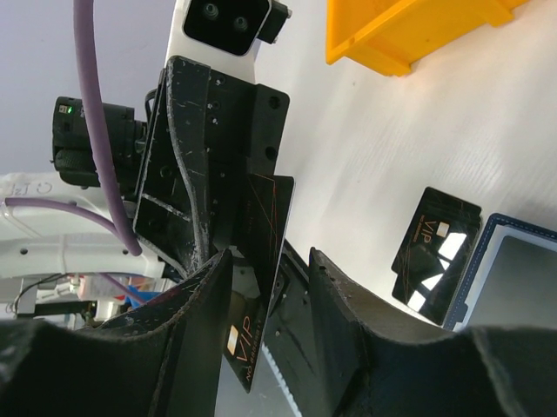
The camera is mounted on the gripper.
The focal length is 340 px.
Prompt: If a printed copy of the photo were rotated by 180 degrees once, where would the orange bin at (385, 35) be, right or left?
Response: left

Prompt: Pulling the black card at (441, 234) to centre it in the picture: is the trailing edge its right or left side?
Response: right

